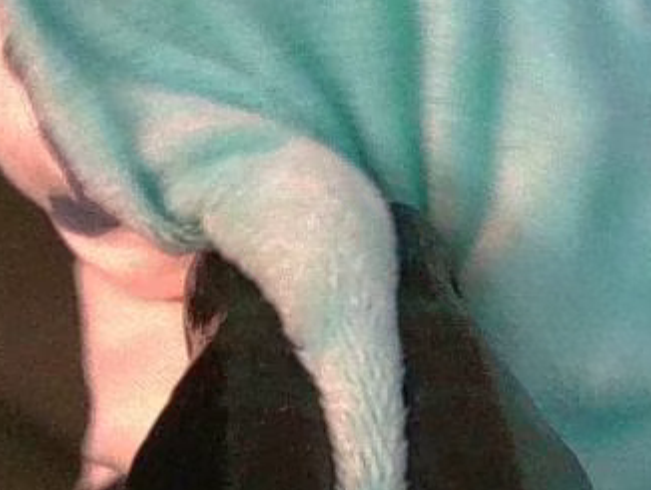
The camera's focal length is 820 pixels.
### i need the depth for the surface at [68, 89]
8.8 cm.

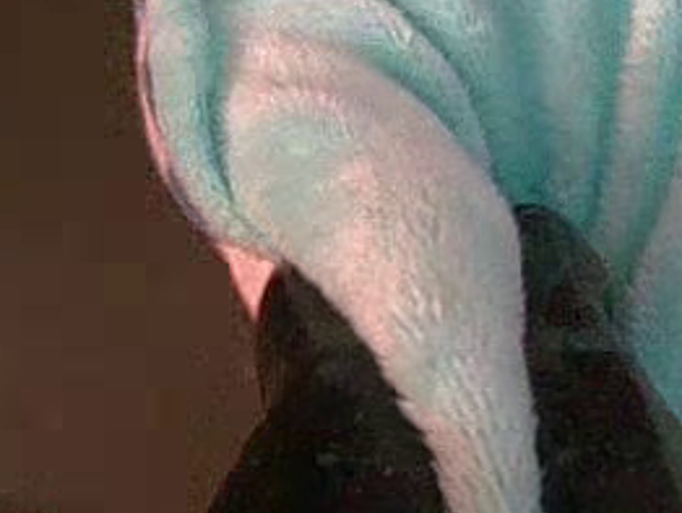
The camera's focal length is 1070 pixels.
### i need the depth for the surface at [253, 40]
9.0 cm.

